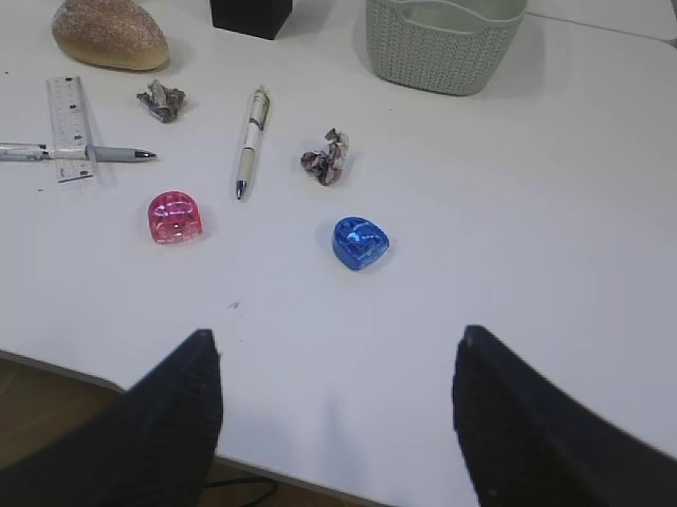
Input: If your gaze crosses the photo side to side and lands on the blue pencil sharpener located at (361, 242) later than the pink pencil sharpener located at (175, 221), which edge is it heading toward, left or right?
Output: Right
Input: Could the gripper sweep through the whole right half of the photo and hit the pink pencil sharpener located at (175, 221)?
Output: No
